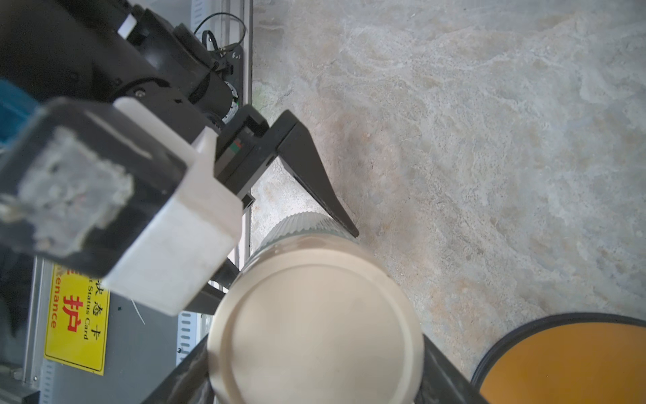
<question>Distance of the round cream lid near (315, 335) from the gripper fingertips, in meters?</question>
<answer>Estimated at 0.019 m.</answer>
